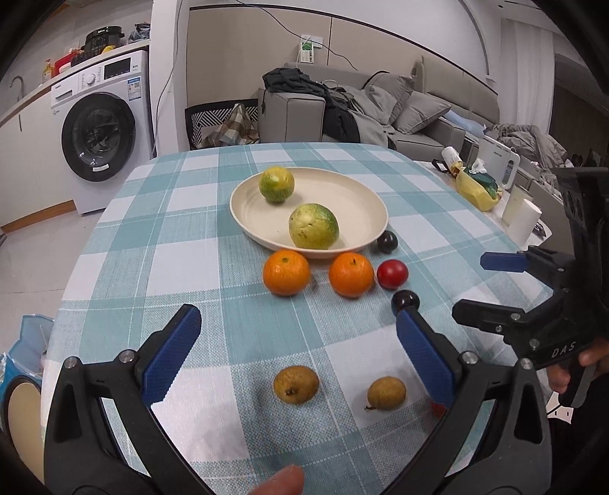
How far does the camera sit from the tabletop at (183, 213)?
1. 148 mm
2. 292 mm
2
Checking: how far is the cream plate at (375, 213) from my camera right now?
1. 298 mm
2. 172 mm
1
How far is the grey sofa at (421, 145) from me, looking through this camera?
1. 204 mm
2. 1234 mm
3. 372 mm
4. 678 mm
2
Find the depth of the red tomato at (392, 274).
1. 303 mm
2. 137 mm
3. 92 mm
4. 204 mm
4
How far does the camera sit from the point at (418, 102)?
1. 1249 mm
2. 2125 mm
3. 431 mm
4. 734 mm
1
